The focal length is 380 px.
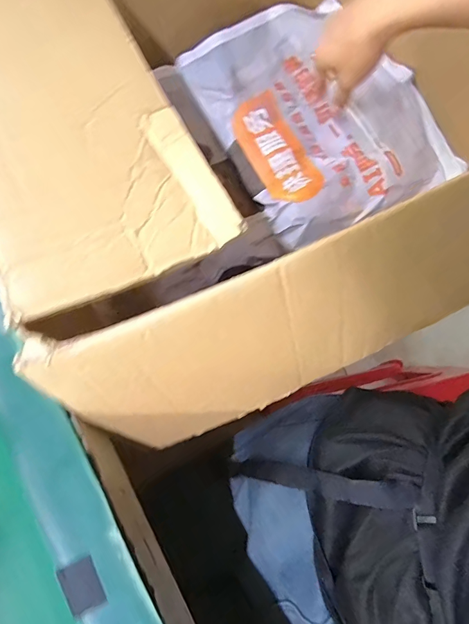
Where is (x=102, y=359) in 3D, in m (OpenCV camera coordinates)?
(-0.089, 0.033, 0.260)

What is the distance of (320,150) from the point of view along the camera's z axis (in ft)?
1.720

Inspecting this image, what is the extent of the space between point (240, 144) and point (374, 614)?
538mm

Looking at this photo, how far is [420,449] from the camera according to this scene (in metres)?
0.352

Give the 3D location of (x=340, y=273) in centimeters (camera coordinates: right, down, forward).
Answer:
(7.6, -2.7, 27.3)

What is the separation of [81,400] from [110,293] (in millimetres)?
82

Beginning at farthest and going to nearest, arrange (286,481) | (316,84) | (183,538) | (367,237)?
(316,84) > (183,538) > (286,481) > (367,237)

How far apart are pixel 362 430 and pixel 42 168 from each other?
1.216 ft

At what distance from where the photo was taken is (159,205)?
0.310 m

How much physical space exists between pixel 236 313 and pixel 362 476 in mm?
220

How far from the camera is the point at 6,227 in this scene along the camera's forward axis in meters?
0.275

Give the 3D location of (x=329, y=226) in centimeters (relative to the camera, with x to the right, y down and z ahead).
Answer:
(12.4, -11.0, 50.3)

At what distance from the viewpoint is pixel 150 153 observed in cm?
33.3

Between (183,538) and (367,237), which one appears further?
(183,538)

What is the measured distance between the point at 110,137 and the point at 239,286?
0.580 ft

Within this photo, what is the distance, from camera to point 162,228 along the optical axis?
0.303 m

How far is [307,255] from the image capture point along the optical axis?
10.08 inches

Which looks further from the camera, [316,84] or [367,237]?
[316,84]

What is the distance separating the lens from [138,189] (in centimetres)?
31.4

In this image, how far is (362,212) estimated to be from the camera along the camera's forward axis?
0.512 meters

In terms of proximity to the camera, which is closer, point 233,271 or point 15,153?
point 15,153

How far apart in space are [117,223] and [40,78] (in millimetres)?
152

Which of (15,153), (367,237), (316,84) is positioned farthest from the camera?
(316,84)
